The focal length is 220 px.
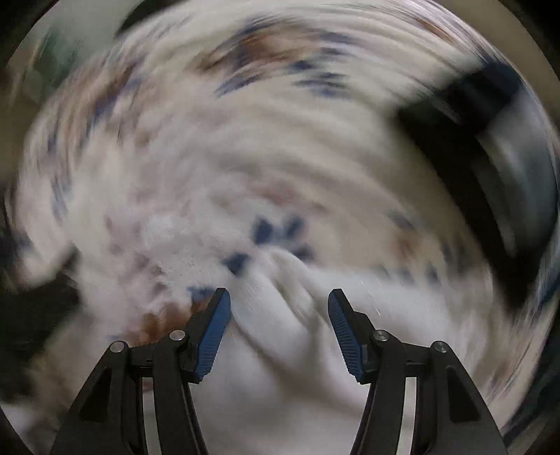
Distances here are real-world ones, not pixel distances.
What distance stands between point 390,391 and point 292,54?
0.775 ft

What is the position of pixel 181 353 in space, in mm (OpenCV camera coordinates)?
(-36, 44, 67)

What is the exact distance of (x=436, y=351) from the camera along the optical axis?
0.189 feet

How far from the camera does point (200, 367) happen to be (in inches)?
2.55

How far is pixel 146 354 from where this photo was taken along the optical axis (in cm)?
6.5

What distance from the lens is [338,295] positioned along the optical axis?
0.102 metres

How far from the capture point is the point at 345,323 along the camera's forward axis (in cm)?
8.7

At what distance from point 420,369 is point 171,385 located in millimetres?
91

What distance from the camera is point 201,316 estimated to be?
88 mm

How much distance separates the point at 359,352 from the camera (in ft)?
0.224

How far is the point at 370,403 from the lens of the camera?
1.77 inches

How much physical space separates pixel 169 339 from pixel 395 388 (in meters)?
0.083

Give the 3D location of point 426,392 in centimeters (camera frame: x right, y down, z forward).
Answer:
(5.5, 5.7, 4.8)

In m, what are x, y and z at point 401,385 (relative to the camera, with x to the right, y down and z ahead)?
(0.040, 0.047, 0.047)

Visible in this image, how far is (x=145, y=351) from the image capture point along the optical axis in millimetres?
66
